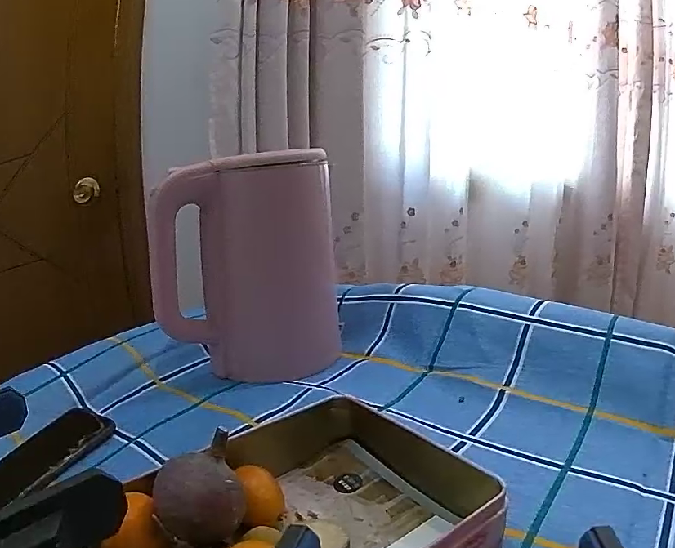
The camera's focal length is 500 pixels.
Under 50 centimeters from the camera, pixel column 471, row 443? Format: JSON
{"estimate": true}
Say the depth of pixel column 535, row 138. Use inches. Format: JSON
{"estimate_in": 49.4}
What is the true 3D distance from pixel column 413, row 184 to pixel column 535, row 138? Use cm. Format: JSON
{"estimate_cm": 39.2}
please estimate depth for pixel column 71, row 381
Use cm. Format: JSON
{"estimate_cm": 45.9}
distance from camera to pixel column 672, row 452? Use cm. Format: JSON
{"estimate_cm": 29.2}
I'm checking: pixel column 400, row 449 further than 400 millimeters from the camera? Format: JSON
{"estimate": false}
